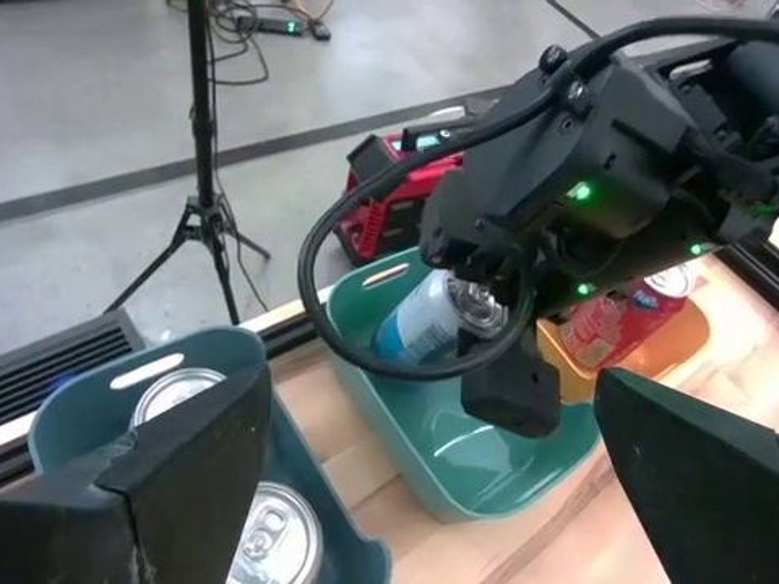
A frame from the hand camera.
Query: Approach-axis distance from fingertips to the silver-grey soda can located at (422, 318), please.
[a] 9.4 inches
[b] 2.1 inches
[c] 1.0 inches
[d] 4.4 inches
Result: a
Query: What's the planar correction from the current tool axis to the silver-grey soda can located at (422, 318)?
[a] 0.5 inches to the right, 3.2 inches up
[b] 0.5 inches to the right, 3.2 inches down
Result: b
